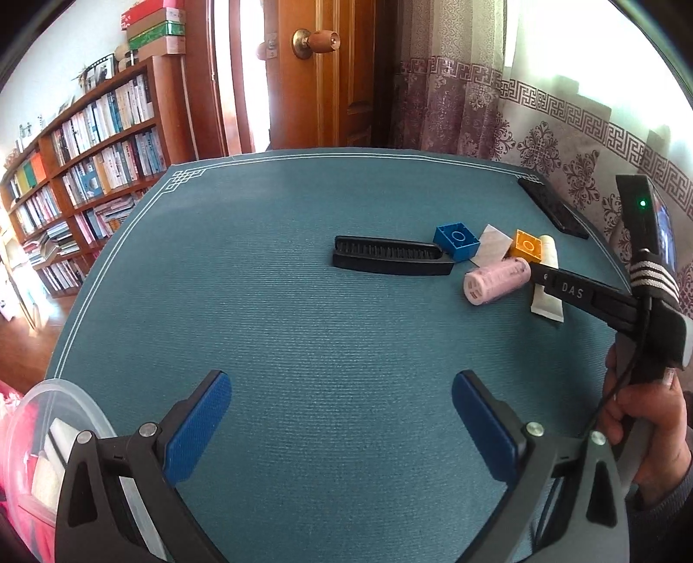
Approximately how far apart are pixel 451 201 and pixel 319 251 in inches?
7.70

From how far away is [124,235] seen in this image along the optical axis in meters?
0.268

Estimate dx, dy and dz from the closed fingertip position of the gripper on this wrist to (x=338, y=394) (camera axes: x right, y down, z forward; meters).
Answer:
(-0.002, 0.025, 0.023)

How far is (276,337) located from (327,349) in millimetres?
37

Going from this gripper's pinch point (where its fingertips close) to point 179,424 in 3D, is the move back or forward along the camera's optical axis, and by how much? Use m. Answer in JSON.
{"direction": "back", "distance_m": 0.065}

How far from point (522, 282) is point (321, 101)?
1.834 ft

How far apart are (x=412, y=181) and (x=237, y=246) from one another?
0.250 meters

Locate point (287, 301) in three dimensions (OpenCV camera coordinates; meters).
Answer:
(-0.042, 0.004, 0.200)

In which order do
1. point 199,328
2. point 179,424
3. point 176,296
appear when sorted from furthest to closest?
point 176,296 → point 199,328 → point 179,424

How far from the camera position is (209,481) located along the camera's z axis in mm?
112

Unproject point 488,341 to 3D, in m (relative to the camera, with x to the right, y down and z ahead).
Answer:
(0.111, 0.034, 0.177)

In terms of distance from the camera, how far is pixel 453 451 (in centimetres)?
12.9

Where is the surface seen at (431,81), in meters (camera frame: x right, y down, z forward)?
(0.196, -0.474, 0.419)

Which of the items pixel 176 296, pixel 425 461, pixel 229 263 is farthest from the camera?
pixel 229 263

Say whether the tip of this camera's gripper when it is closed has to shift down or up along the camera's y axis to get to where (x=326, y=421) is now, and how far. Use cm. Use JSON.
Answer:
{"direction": "down", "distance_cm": 3.8}

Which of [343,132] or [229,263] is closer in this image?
[229,263]

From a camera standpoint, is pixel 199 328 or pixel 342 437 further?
pixel 199 328

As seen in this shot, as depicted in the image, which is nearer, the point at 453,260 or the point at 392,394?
the point at 392,394

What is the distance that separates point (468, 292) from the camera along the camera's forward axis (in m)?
0.196

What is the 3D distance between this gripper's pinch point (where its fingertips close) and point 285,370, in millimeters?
51

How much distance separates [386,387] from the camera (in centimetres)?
15.7

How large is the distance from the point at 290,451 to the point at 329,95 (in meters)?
0.676

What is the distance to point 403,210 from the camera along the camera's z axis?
28.6 centimetres

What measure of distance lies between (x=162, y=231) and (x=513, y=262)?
381mm

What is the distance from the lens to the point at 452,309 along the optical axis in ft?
0.644

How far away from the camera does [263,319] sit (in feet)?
0.618

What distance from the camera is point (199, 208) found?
0.963 feet
